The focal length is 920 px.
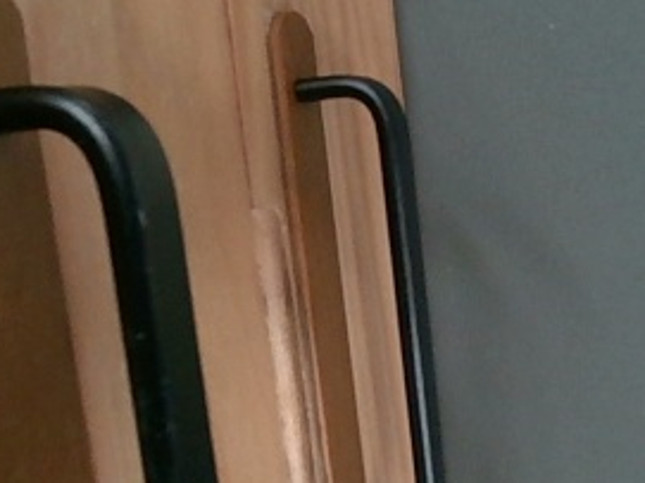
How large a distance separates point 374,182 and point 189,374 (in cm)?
20.3

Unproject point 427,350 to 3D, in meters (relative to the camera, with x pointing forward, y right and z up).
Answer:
(0.289, 0.033, -0.035)

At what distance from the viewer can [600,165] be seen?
1.254ft

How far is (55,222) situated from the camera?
169mm

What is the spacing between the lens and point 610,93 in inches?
14.80

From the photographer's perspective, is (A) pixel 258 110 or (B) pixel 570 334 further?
(B) pixel 570 334

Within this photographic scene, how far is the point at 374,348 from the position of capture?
13.03 inches

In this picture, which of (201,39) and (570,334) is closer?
(201,39)

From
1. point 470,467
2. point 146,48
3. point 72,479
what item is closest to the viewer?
point 72,479

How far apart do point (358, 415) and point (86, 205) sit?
15.9 centimetres

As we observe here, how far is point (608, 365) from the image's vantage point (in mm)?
395

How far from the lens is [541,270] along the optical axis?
0.40 meters

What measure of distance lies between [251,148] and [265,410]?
73mm

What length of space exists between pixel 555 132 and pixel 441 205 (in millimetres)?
60

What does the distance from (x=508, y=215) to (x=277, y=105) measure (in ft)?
0.52

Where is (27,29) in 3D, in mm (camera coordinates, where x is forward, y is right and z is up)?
(170, -54, 39)

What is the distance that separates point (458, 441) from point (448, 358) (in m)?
0.04

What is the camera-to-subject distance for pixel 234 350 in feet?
0.79

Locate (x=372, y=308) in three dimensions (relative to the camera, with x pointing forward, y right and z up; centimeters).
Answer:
(33.3, 1.8, -2.4)

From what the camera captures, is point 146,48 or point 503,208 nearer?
point 146,48

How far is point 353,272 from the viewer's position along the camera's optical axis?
32.1cm

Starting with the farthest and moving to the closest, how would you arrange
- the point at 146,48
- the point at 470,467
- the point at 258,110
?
1. the point at 470,467
2. the point at 258,110
3. the point at 146,48

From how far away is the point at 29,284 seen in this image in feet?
0.52
